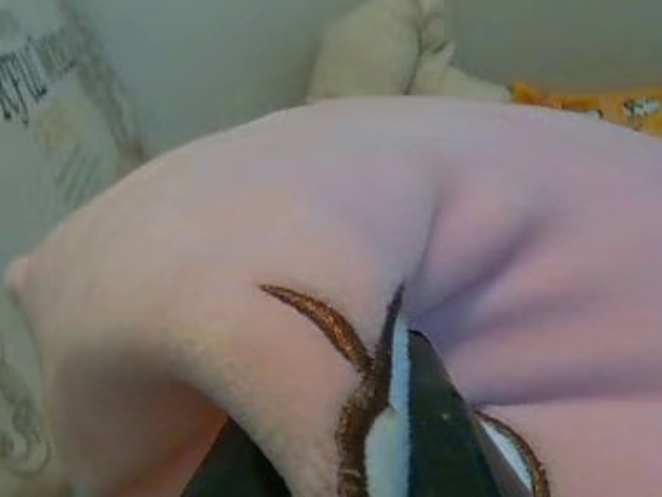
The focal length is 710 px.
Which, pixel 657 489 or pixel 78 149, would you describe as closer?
pixel 657 489

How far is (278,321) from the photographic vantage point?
0.069 meters

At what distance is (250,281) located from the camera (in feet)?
0.247

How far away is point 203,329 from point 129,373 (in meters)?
0.021

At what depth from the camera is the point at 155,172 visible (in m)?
0.128

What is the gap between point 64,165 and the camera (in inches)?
32.66

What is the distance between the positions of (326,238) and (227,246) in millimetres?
12

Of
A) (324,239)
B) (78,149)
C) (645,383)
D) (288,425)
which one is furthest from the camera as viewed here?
(78,149)

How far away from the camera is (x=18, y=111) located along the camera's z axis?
0.716 m

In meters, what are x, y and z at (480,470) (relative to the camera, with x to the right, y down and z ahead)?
(0.013, 0.020, 0.062)

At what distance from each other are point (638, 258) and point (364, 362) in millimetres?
75

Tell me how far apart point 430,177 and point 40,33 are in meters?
0.949

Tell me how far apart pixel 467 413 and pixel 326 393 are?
1.4 cm

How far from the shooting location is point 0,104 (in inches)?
26.55

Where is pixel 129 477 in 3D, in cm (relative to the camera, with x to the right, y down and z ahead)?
(-3.1, 3.5, 10.5)

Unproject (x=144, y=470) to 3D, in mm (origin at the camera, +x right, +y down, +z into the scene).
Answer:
(-28, 33, 101)

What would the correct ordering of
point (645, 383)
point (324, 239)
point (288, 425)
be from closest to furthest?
point (288, 425), point (324, 239), point (645, 383)

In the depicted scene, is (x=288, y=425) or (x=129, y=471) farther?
(x=129, y=471)

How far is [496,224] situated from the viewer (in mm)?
119

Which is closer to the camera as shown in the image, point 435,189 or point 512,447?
point 512,447

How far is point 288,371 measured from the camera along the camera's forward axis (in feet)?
0.213

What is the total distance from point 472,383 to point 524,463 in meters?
0.018

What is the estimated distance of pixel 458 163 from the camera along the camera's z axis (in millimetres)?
126
